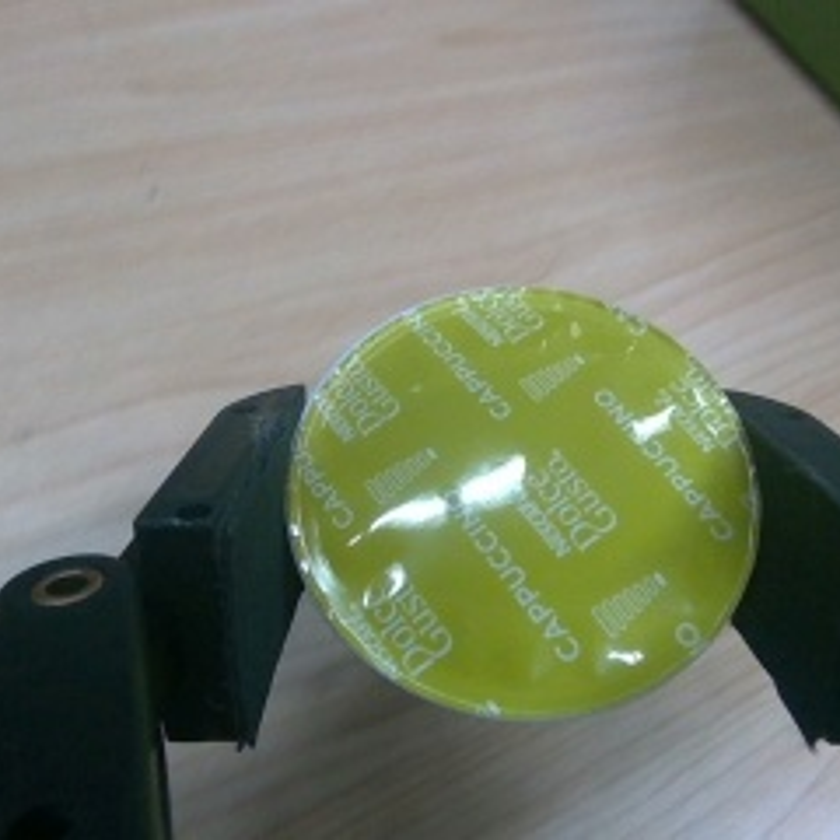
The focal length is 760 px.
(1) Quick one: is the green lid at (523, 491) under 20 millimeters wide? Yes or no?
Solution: no
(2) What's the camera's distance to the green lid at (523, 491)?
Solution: ~8.3 centimeters
